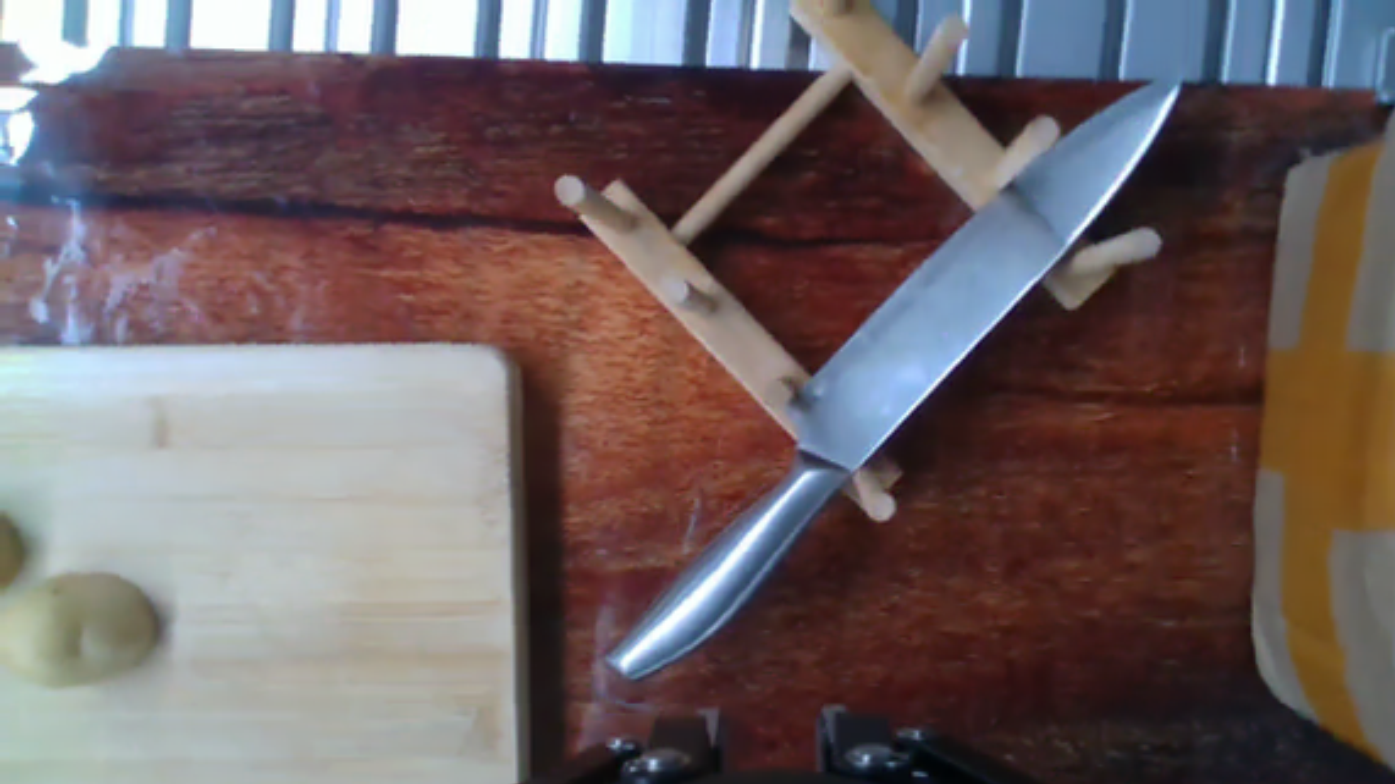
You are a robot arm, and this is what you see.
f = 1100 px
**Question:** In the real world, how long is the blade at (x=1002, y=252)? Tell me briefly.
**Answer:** Looks like 0.183 metres.

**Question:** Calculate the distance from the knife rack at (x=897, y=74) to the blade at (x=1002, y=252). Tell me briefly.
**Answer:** I get 0.078 metres.

